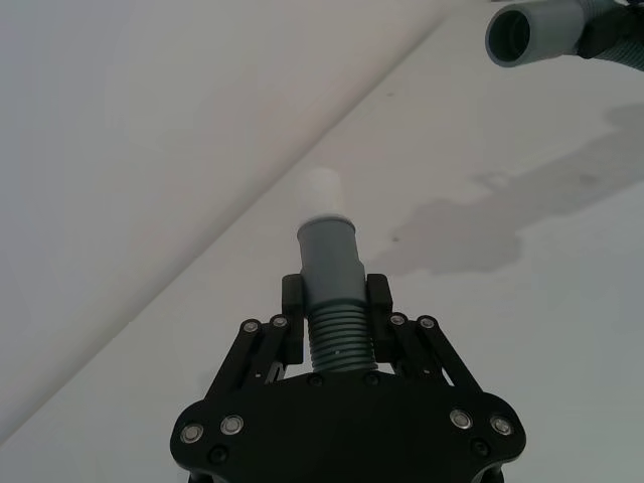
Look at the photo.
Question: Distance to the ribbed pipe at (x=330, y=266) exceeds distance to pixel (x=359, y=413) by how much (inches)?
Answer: 2.3

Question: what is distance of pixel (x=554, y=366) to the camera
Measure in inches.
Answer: 9.9

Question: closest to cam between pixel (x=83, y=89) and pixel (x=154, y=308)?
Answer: pixel (x=83, y=89)

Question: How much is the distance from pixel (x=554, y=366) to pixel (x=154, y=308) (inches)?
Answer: 12.2

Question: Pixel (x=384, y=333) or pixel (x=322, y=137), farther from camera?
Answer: pixel (x=322, y=137)

